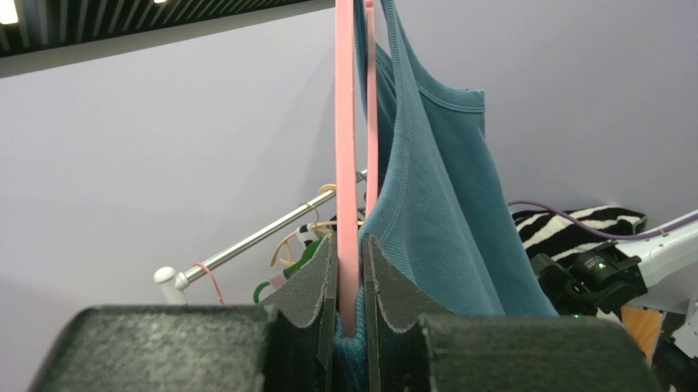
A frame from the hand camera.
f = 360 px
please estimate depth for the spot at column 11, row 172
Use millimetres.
~612 mm.
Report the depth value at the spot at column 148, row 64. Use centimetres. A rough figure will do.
~74 cm.
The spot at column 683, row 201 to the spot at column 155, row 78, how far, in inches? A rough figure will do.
~47 in.
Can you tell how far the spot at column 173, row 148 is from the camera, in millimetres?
~778 mm.
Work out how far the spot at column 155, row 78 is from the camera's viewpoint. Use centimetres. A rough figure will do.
~75 cm.
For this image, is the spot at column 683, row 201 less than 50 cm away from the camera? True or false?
False.
